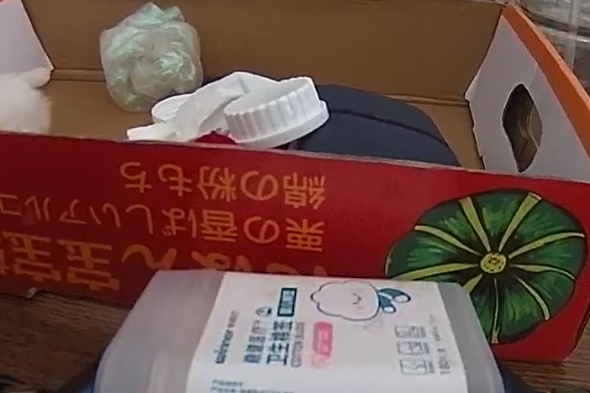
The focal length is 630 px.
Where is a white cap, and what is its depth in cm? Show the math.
Location: (271, 116)
Endpoints: (228, 134), (319, 98)
Apparent span = √((319 − 228)² + (134 − 98)²) = 98 px
True span ≈ 3.8 cm
Depth = focal length × true span / apparent span = 630 × 3.8 / 98 = 24.4 cm
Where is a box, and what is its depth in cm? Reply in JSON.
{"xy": [79, 210], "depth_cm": 18.6}
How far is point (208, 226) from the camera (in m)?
0.183
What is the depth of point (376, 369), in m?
0.106
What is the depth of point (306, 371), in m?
0.104
